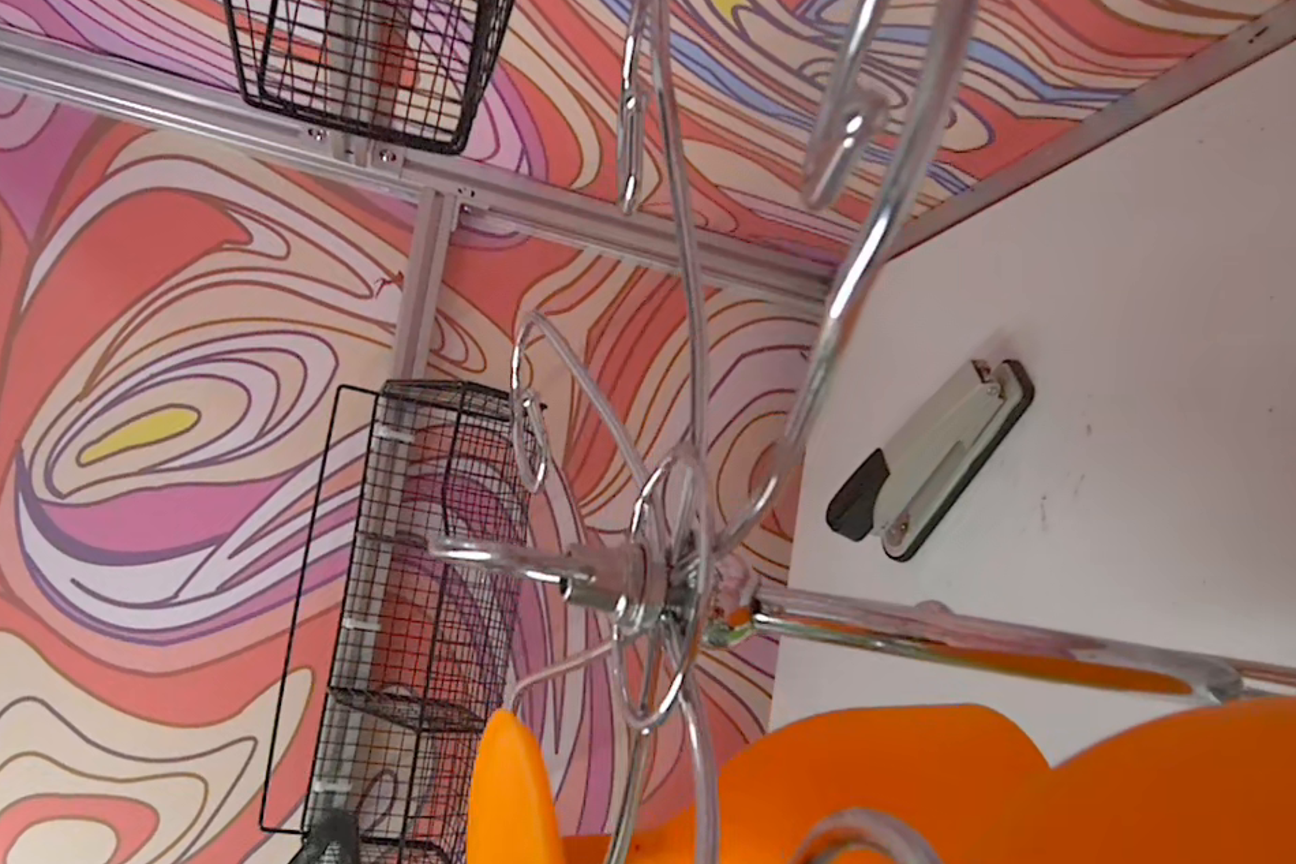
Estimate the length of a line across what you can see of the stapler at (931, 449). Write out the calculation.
Actual size ≈ 14.3 cm
Edges: (863, 538), (1001, 359)
Size in pixels = √((1001 - 863)² + (538 - 359)²) = 226 px
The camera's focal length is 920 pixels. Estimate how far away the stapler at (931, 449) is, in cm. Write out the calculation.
Depth = focal length · actual size / size in pixels = 920 · 14.3 / 226 = 58.2 cm
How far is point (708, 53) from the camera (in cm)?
61.2
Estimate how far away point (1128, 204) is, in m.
0.516
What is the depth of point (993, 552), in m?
0.572
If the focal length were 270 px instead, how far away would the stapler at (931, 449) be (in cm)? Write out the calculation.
Depth = focal length · actual size / size in pixels = 270 · 14.3 / 226 = 17.1 cm
